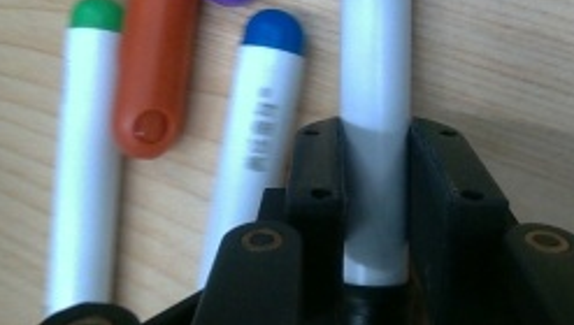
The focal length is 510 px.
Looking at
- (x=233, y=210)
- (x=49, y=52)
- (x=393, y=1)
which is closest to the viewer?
(x=393, y=1)

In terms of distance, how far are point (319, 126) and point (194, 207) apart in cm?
4.7

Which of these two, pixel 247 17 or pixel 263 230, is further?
pixel 247 17

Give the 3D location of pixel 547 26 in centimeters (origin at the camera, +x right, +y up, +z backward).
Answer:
(5.6, 2.9, -10.3)

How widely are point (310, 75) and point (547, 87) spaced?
53 mm

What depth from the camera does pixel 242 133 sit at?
0.112 metres

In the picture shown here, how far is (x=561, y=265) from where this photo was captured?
6.2 centimetres

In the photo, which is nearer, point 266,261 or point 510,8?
point 266,261

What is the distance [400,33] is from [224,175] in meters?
0.049

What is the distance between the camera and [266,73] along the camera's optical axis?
0.110 m

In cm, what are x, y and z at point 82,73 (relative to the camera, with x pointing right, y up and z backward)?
(-4.9, 2.2, -12.6)

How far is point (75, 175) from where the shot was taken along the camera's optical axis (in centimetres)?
12.7

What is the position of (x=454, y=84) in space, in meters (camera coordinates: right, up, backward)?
(0.037, 0.017, -0.110)

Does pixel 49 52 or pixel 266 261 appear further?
pixel 49 52

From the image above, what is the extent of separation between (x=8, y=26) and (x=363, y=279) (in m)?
0.130

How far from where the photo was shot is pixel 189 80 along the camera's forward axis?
0.435ft

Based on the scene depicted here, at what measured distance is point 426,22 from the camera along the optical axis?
112 millimetres

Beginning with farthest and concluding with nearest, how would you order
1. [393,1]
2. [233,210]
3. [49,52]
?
[49,52] → [233,210] → [393,1]

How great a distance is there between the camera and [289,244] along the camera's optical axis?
72 millimetres

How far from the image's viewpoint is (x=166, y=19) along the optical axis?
0.389 ft

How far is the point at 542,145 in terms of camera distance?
103mm

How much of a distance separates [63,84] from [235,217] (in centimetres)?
5.6
